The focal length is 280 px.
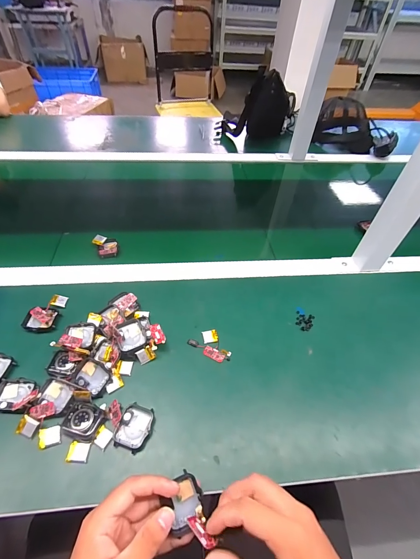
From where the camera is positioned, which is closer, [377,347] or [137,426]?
[137,426]

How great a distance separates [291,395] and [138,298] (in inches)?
10.41

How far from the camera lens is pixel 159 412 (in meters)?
0.347

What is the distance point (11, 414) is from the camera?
0.333 metres

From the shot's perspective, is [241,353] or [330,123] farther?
[330,123]

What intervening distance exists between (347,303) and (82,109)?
2498mm

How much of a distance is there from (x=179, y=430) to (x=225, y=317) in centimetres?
17.0

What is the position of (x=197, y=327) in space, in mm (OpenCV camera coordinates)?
(-18, 72, 425)

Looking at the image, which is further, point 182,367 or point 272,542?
point 182,367

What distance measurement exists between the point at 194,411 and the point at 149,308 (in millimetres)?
166

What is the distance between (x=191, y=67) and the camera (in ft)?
6.868

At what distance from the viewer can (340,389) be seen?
1.261 ft

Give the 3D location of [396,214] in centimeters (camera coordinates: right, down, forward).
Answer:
(28.6, -10.0, 43.2)

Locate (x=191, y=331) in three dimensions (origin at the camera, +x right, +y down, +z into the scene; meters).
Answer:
(-0.027, 0.078, 0.420)

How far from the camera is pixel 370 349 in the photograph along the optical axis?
425mm

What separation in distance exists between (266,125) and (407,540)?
127.2cm

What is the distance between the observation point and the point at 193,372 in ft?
1.253

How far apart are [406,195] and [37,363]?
566mm

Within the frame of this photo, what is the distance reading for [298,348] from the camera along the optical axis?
1.349 ft

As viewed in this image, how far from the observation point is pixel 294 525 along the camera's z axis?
0.732 feet

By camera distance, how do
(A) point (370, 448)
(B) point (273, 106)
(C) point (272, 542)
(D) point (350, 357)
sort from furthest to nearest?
(B) point (273, 106), (D) point (350, 357), (A) point (370, 448), (C) point (272, 542)

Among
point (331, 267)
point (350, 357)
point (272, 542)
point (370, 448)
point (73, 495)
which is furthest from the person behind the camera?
point (331, 267)

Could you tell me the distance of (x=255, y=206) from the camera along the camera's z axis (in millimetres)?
1007
